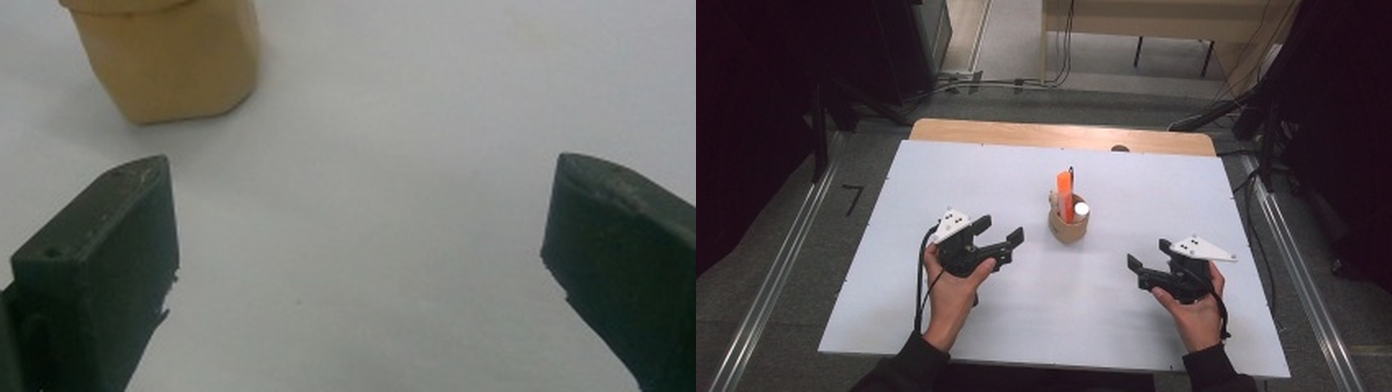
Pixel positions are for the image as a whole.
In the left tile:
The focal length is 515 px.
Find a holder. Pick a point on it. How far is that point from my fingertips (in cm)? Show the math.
Where the fingertips would meet: pixel (365, 219), depth ~ 11.2 cm
Holder: pixel (154, 17), depth ~ 18.1 cm
Forward = object depth - fingertip depth = 18.1 - 11.2 = 6.9 cm
Right of the fingertips ~ -6.9 cm
Down from the fingertips ~ -6.7 cm
Distance = sqrt(forward**2 + right**2 + down**2) = sqrt(6.9**2 + (-6.9)**2 + (-6.7)**2) = 11.8 cm
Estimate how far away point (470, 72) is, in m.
0.231
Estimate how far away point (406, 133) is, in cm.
21.1
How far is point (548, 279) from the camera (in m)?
0.164
